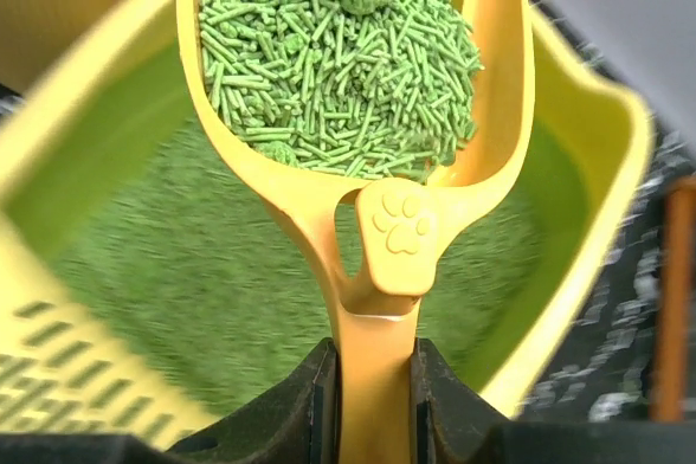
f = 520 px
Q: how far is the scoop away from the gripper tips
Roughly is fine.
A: Straight-line range from the fingertips to the scoop: 49 mm.
